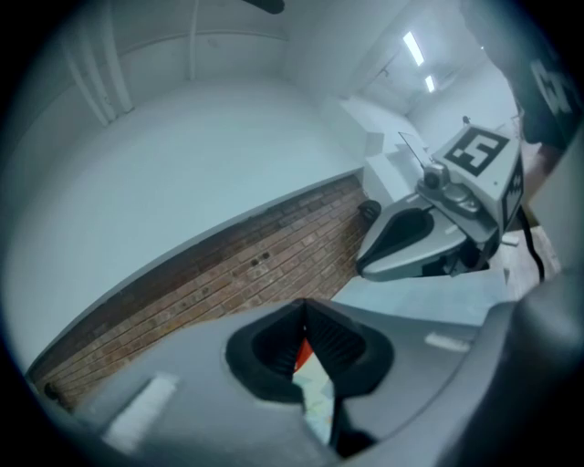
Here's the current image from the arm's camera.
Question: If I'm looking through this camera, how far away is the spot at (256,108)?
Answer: approximately 84.1 centimeters

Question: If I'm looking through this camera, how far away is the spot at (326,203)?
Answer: approximately 98.1 centimeters

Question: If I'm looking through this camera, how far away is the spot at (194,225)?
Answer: approximately 52.4 centimeters

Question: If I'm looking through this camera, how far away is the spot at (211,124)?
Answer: approximately 67.2 centimeters

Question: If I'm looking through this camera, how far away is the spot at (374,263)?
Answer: approximately 12.3 centimeters

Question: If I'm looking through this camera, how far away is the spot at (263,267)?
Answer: approximately 71.7 centimeters

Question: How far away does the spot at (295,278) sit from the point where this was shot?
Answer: approximately 76.1 centimeters

